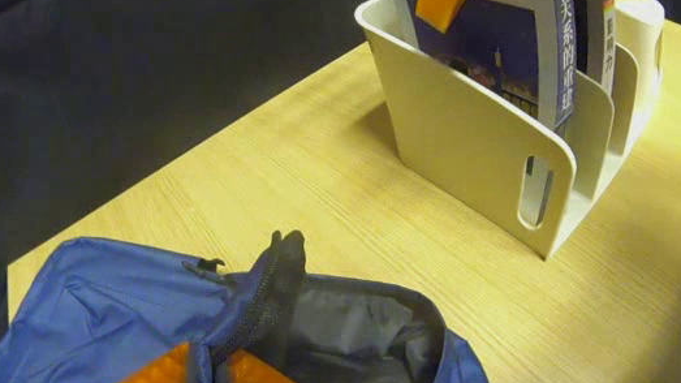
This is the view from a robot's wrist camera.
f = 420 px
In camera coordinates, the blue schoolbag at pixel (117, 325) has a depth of 26.7 cm.
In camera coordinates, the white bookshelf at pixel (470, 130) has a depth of 33.6 cm.
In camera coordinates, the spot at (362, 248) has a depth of 41.1 cm.
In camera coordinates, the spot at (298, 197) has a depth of 47.9 cm.
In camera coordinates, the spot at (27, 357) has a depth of 23.6 cm.
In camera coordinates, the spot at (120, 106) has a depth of 46.7 cm.
